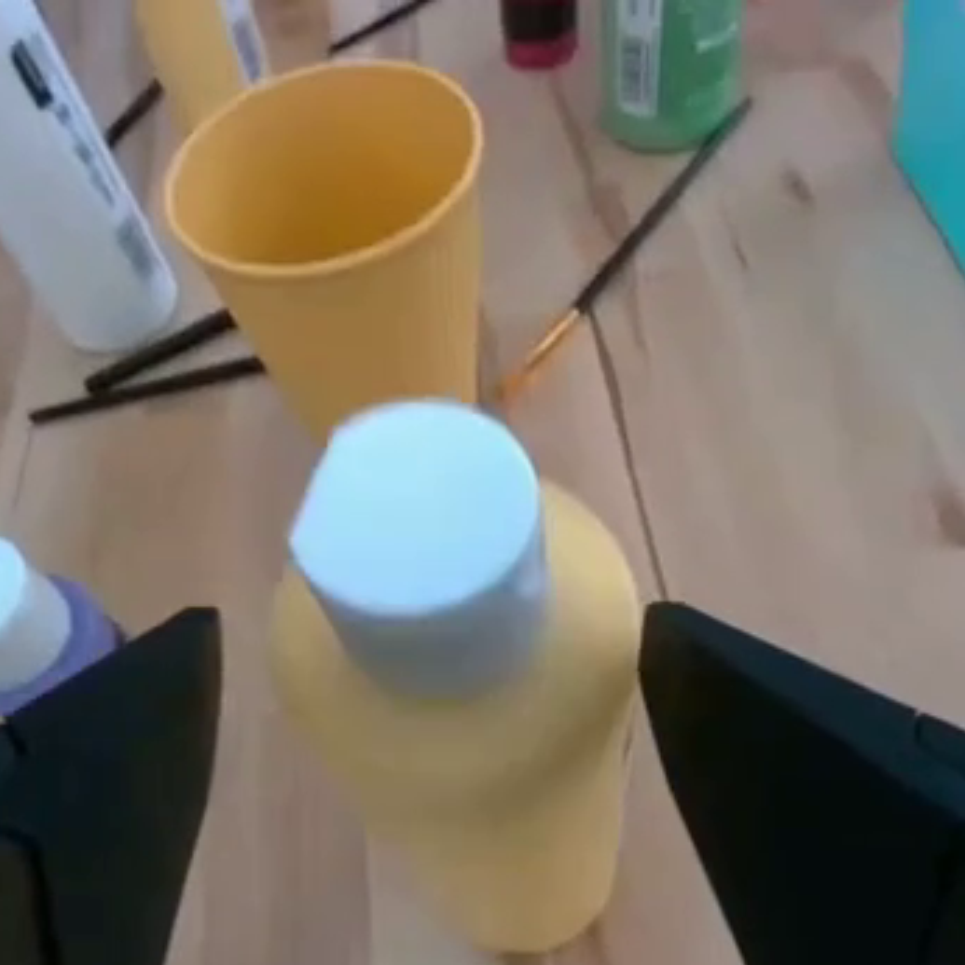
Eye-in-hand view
Seen from the camera, does the yellow paint bottle at x=457, y=602 appear closer or farther than the purple bottle at x=9, y=625?
a: farther
b: closer
b
If the robot picked up the purple bottle at x=9, y=625, which horizontal direction would it need to carry it to reach the cup?
a: right
b: left
a
Where is the cup vertically in the frame compared to the yellow paint bottle at x=457, y=602, up or down?
a: up
b: down
a
right or left: where does the yellow paint bottle at x=457, y=602 have to go to get to the purple bottle at x=9, y=625?
a: left
b: right
a
If the robot picked up the purple bottle at x=9, y=625 and carried it to the cup, would that object end up farther from the camera or closer to it than where it started?
a: farther
b: closer
a
Up or down: where is the cup in the image relative to the purple bottle at x=9, y=625?
a: up
b: down
a
